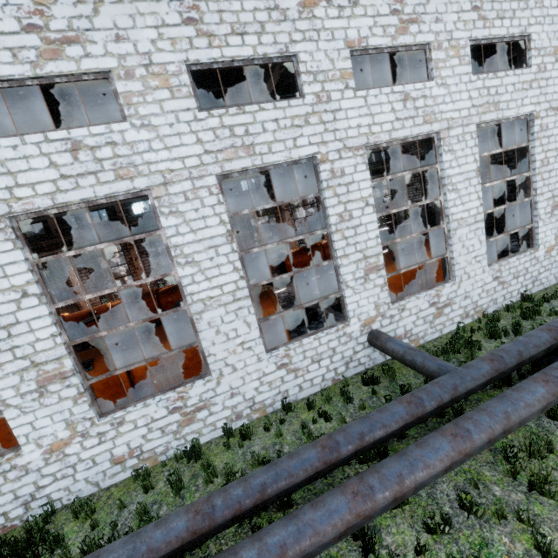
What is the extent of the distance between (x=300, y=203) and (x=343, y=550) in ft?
151

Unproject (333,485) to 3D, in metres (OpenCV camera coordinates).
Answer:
(1.13, 4.29, 5.81)

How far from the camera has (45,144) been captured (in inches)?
232

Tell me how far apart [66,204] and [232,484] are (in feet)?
21.8

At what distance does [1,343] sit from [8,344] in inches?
4.8

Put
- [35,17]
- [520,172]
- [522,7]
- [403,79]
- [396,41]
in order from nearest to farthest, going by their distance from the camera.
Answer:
1. [35,17]
2. [396,41]
3. [522,7]
4. [520,172]
5. [403,79]

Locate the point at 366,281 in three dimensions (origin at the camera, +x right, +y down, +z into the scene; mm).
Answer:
(2795, 70, 8898)

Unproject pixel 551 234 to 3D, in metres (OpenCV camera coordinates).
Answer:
(11.18, -1.81, 11.45)

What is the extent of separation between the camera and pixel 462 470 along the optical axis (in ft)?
17.9

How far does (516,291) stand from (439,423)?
26.0ft

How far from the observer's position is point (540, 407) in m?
5.18

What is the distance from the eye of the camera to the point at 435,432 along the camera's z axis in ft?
16.2

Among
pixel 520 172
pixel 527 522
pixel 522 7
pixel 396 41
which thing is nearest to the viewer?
pixel 527 522

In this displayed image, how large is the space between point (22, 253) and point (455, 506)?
984cm

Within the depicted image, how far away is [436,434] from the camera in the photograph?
16.1 feet

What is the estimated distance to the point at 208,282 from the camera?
7344 mm

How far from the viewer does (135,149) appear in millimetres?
6422

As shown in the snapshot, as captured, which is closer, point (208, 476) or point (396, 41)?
point (208, 476)

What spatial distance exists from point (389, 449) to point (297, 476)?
257cm

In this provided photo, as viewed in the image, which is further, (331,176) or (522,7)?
(522,7)

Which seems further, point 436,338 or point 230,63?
point 436,338

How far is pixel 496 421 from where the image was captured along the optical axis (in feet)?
16.2

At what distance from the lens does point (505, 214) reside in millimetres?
18516
